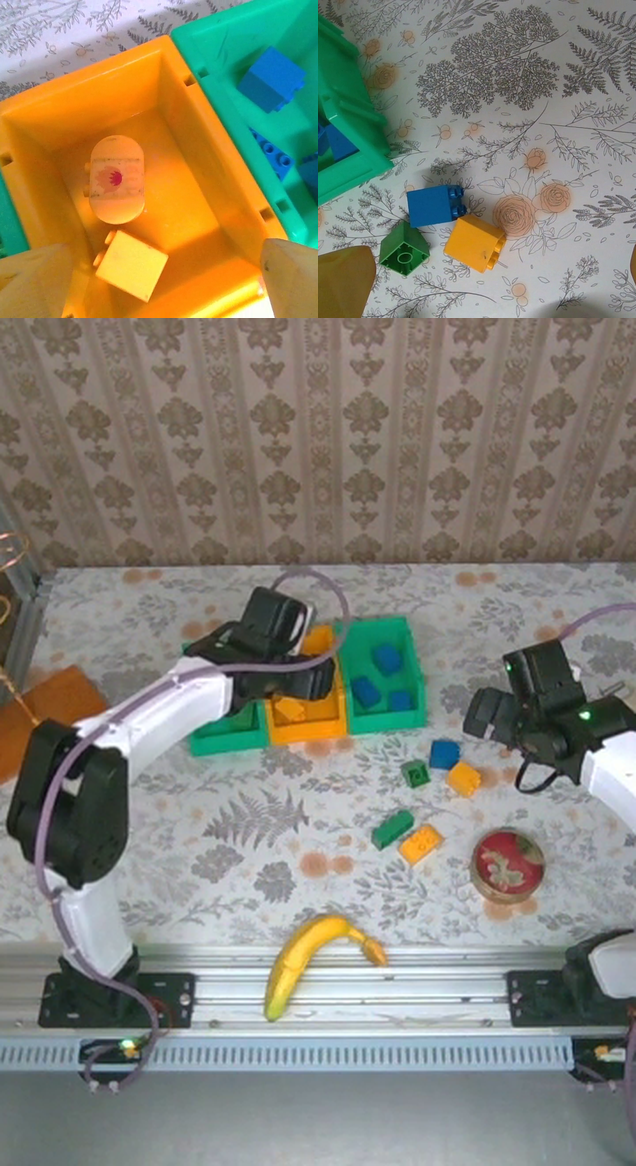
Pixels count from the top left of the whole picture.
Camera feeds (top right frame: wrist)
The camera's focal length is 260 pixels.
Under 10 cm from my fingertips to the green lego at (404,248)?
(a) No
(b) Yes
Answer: a
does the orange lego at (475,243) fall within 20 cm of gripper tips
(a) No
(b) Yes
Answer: b
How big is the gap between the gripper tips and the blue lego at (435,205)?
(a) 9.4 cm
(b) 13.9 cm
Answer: b
